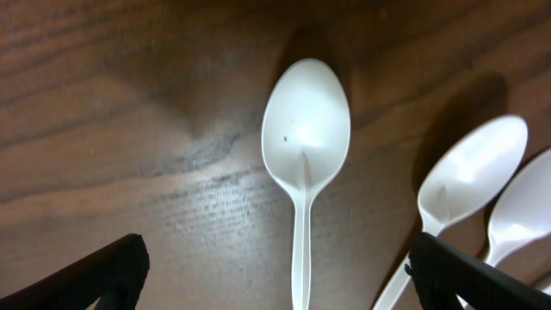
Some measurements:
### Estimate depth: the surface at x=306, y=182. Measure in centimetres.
13.3

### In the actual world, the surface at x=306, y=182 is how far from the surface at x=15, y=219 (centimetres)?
15.4

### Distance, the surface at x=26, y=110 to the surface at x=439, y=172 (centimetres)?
18.9

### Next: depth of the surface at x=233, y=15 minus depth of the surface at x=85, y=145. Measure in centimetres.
-2.1

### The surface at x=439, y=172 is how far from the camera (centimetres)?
13.0

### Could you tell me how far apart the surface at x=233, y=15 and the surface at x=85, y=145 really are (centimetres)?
9.0

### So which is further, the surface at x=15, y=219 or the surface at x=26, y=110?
surface at x=15, y=219

